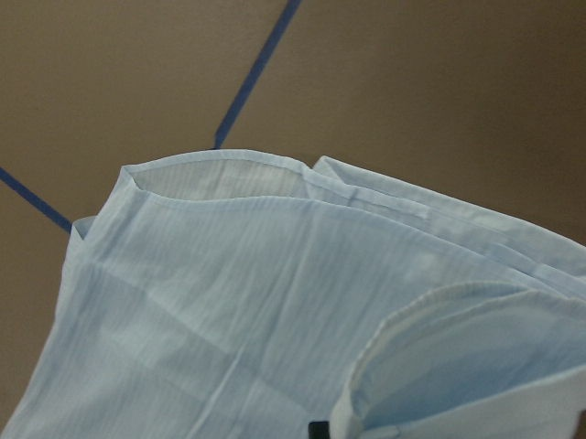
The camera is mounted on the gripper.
Query: What's the depth of pixel x=102, y=357 in this frame? Answer in a sentence.
Result: I'd estimate 36.7 centimeters.
Query: How far does the camera sit from pixel x=214, y=212? Answer in a sentence.
Result: I'd say 34.0 centimeters.
Query: I wonder if pixel x=262, y=113 is further away from the camera than pixel x=540, y=310.
Result: Yes
Query: From the camera, how far is pixel x=313, y=228? Answer in a sentence.
Result: It's roughly 31.4 centimeters from the lens.
Query: Depth check: is pixel x=515, y=271 in front of pixel x=81, y=24 from the camera's point of view?
Result: Yes
Query: From pixel x=515, y=271, how far is pixel x=102, y=357? Tell me briefly.
Result: Estimated: 33.5 centimeters.
